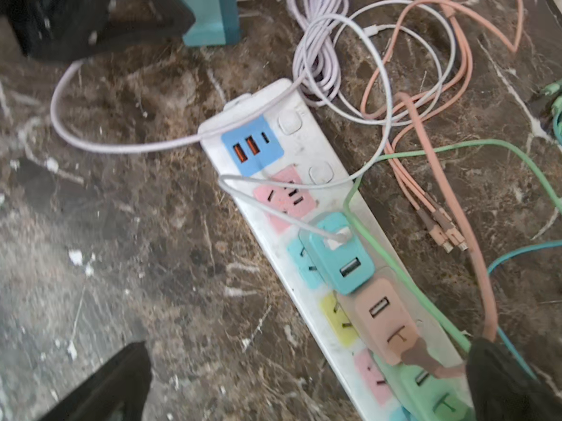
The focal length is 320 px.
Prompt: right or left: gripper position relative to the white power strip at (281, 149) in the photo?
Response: right

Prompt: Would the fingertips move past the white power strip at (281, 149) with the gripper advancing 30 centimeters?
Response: yes

